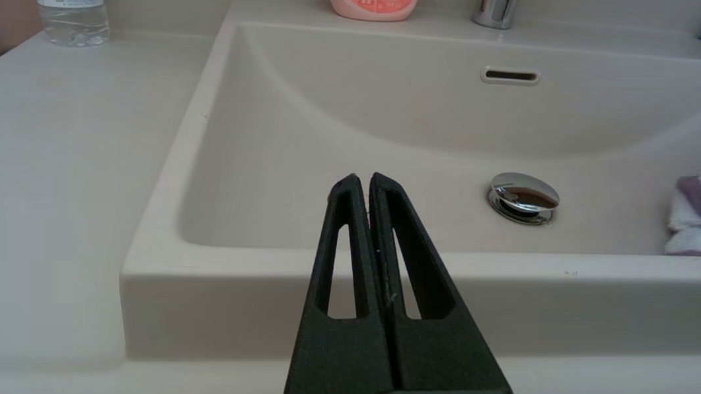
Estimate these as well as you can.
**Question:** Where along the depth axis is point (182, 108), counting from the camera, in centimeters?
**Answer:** 38.2 centimeters

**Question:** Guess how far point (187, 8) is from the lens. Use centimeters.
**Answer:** 51.9 centimeters

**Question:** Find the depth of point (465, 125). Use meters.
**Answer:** 0.504 meters

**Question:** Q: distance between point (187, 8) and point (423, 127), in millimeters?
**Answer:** 321 millimeters

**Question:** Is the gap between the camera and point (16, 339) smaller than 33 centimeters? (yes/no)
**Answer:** yes

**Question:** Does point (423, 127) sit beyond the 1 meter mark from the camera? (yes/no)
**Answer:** no

